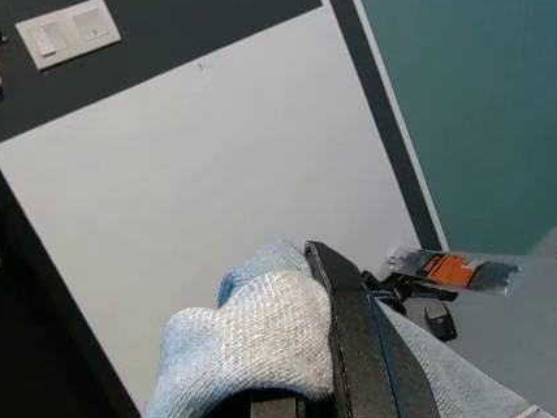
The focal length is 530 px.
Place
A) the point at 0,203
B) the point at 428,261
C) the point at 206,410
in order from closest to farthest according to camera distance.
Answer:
1. the point at 206,410
2. the point at 0,203
3. the point at 428,261

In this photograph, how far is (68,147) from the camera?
2.911ft

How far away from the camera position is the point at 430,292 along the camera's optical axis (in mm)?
1130

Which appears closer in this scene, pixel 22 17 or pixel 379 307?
pixel 379 307

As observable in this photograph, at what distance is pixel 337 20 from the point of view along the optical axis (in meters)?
1.208

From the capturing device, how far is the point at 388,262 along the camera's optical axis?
1288 millimetres

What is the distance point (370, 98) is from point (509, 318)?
58.1 centimetres

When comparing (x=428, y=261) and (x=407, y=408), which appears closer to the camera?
(x=407, y=408)

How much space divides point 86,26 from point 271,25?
39.2 centimetres

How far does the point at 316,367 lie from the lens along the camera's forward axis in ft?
0.242

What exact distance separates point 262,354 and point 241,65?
41.29 inches

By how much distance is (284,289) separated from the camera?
3.11 inches

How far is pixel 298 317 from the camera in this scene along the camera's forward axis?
7.6 centimetres

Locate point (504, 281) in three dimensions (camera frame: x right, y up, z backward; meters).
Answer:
(0.447, -0.143, -1.073)

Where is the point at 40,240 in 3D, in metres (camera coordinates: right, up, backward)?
(-0.400, -0.052, -0.870)

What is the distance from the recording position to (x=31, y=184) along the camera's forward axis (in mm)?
856

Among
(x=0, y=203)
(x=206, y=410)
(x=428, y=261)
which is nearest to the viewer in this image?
(x=206, y=410)

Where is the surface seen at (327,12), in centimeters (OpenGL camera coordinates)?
(11.1, 44.9, -118.7)

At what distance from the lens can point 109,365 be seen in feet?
3.110

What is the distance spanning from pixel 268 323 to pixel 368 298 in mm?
24

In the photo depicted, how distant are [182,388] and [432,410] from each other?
1.31 inches

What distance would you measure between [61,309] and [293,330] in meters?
0.914
